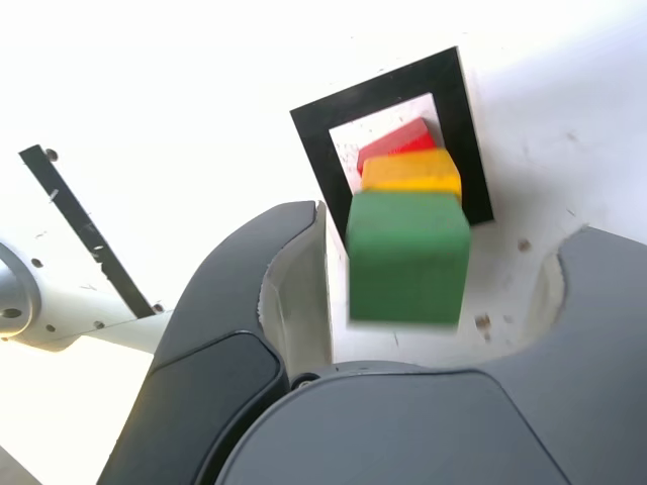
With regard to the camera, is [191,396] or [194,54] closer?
[191,396]

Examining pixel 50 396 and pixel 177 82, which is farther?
pixel 50 396

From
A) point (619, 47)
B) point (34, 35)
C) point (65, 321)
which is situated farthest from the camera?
point (65, 321)

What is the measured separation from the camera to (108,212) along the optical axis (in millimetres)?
285

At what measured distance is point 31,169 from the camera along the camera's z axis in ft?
0.907

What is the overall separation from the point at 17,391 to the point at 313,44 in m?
0.448

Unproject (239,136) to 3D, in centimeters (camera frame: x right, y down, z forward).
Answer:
(-5.1, -6.6, 24.5)

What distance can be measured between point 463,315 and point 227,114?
0.690 ft

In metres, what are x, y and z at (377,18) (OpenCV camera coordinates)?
(0.030, -0.118, 0.205)

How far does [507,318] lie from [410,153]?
156mm

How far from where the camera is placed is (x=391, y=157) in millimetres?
195

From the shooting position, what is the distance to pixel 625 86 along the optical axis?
0.204m

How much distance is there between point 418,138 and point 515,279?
5.11 inches

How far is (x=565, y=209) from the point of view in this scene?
0.778 feet

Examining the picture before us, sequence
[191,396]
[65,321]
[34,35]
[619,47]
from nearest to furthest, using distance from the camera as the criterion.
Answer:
[191,396]
[619,47]
[34,35]
[65,321]

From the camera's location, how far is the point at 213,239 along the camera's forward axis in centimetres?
28.3

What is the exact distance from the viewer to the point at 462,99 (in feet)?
0.713

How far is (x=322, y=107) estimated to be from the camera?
0.230 meters

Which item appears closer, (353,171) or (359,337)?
(353,171)

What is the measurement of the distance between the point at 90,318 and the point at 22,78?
19.4cm

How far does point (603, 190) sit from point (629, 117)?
0.041 m

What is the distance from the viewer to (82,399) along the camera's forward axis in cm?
39.6

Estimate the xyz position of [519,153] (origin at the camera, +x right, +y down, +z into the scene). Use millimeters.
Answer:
(114, -52, 226)
